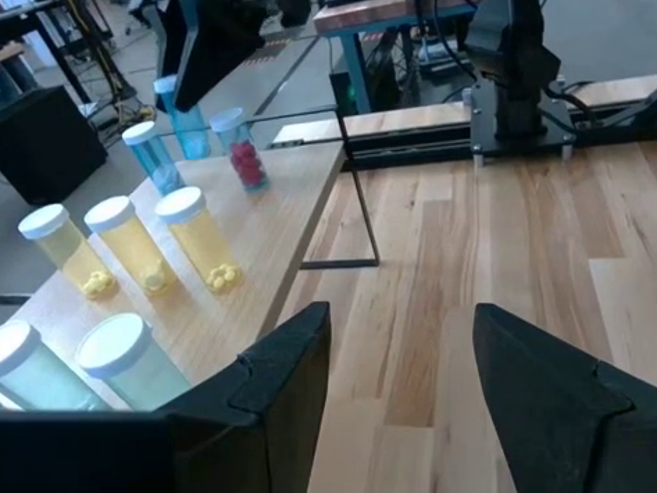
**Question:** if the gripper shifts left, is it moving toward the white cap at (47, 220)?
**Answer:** Yep

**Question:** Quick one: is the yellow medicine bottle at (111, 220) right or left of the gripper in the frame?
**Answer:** Left

